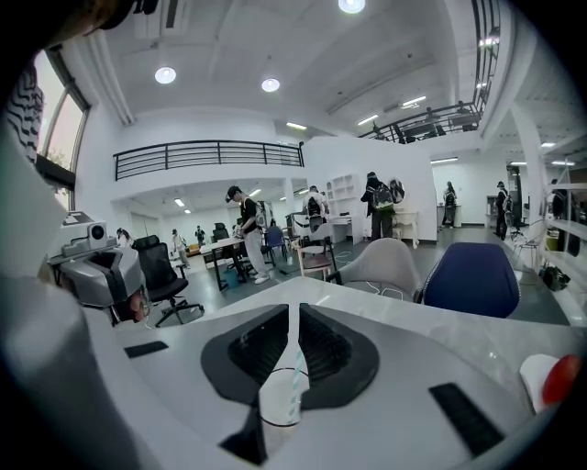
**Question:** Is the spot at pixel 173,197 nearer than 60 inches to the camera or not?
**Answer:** No.

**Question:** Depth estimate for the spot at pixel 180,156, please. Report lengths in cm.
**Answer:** The spot at pixel 180,156 has a depth from the camera of 279.5 centimetres.

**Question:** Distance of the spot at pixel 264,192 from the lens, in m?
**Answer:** In this image, the depth of the spot at pixel 264,192 is roughly 5.380 metres.

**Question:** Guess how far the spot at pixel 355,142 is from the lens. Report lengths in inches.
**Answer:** The distance between the lens and the spot at pixel 355,142 is 122.4 inches.

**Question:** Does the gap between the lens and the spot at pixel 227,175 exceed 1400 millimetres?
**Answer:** Yes.

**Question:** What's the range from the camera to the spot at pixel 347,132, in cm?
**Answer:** Looking through the camera, the spot at pixel 347,132 is about 573.5 centimetres away.

